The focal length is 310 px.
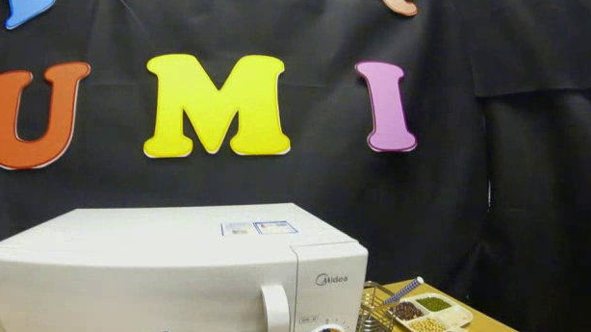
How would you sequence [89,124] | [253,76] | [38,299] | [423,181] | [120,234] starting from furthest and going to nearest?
1. [423,181]
2. [253,76]
3. [89,124]
4. [120,234]
5. [38,299]

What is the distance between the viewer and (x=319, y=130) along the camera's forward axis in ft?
2.594

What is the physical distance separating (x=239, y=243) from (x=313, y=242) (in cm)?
7.4

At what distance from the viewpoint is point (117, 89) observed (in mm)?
618

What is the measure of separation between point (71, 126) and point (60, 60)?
0.214 m

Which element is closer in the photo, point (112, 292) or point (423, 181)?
point (112, 292)

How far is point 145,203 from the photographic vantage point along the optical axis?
0.626m

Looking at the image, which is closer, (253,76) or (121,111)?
(121,111)

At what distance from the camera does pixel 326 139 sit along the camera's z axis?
2.602 feet

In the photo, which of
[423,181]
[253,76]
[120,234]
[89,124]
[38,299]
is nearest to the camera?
[38,299]

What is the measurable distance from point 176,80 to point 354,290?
64.5cm

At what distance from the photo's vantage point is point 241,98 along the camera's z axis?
2.396 feet

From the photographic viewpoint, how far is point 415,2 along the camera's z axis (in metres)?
0.983

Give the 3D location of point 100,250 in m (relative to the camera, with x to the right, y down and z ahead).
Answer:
(-0.179, 0.086, 0.233)

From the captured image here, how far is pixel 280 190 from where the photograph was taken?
2.441ft

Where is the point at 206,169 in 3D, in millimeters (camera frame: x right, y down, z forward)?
(-204, 8, 687)

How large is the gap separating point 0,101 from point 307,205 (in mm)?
857

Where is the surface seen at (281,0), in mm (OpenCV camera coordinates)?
(-20, -556, 785)

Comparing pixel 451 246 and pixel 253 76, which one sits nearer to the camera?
pixel 253 76

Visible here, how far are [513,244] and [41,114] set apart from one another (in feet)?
4.740

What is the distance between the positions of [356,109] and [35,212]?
2.857ft

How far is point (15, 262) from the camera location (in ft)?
0.602

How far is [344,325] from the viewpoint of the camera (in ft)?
0.884
